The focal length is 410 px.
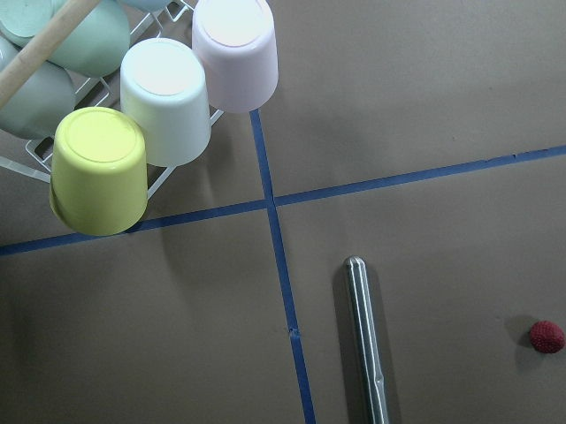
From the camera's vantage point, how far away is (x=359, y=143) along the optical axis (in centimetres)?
43.8

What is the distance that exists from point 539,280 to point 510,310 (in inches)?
1.72

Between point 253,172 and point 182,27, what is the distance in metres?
0.180

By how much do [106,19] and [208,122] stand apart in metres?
0.119

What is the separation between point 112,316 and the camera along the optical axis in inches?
16.27

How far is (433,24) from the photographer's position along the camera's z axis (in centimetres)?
45.6

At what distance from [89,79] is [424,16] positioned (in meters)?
0.372

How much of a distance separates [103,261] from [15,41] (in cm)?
21.3

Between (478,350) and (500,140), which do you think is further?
(500,140)

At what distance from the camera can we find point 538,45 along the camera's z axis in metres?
0.454

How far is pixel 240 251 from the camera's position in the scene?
42.3cm

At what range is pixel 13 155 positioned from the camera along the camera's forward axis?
433 millimetres

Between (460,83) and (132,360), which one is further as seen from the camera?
(460,83)

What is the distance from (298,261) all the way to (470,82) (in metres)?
0.270

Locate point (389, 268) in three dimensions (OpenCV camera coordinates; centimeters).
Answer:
(10.9, 5.5, 42.2)

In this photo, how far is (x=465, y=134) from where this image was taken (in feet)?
1.445

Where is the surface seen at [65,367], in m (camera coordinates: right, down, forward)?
(-0.216, 0.152, 0.407)

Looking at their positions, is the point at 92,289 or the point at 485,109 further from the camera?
the point at 485,109

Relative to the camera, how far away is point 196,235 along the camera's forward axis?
0.424m

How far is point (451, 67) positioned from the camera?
1.476 ft

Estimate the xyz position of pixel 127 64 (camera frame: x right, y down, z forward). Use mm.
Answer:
(-106, -102, 281)
